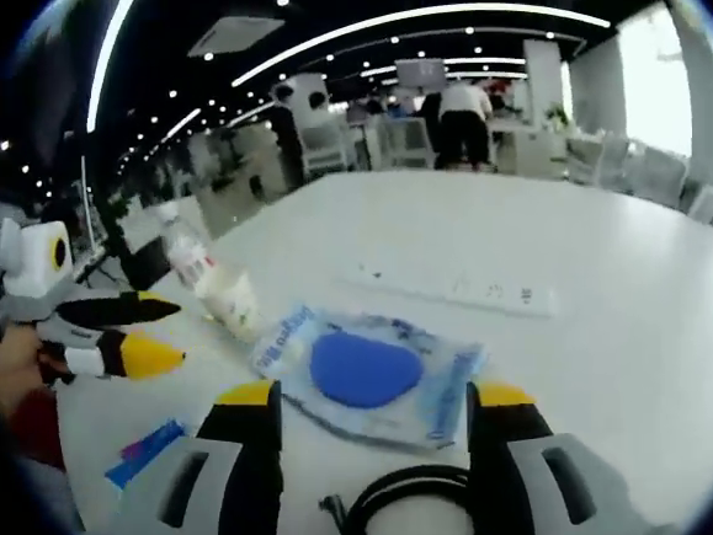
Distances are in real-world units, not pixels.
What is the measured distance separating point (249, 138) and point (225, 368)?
18.224 feet

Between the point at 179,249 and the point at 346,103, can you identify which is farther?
the point at 346,103

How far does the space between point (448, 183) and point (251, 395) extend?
0.70 m

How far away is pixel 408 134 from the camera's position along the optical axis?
2087 mm

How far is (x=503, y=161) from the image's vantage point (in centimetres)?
234.0

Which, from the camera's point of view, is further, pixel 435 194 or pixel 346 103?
pixel 346 103

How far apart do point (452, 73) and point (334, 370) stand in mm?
6194

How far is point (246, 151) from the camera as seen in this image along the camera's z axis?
467.8 cm

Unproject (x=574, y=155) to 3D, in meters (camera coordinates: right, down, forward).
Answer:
(2.383, -1.268, 1.943)

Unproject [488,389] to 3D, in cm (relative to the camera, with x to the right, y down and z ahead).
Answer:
(4.9, 4.6, 8.1)

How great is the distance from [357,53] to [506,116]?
10.767 ft

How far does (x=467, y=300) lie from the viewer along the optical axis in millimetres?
282

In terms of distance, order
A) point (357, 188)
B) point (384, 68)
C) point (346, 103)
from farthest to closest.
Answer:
point (384, 68), point (346, 103), point (357, 188)

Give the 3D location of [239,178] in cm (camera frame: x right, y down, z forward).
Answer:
(-244.8, -183.7, 484.9)

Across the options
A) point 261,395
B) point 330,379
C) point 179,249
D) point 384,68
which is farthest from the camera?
point 384,68

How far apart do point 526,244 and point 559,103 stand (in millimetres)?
5233

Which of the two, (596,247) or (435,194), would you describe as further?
(435,194)

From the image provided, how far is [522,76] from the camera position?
345.9 cm

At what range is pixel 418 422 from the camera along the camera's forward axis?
6.74 inches

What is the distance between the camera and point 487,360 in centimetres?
21.0

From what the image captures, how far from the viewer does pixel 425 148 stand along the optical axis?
2019 mm

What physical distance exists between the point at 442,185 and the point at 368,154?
9.824 ft

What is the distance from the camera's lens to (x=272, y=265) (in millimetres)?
448
